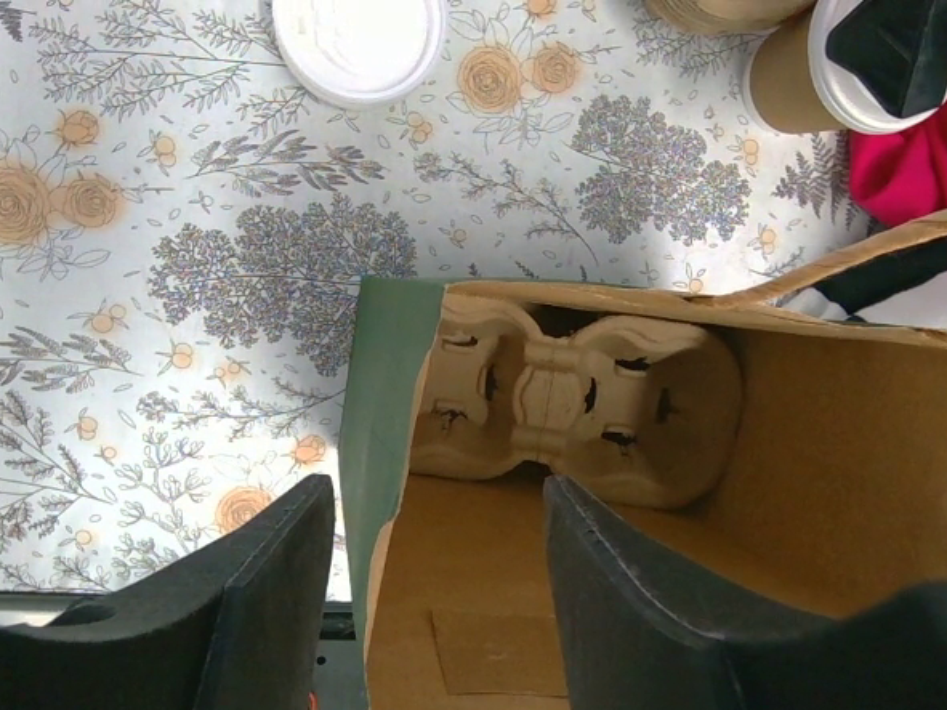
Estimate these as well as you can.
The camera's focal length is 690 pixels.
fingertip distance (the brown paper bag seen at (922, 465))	20.8 centimetres
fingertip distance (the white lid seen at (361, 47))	30.7 centimetres
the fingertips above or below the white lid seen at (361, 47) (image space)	below
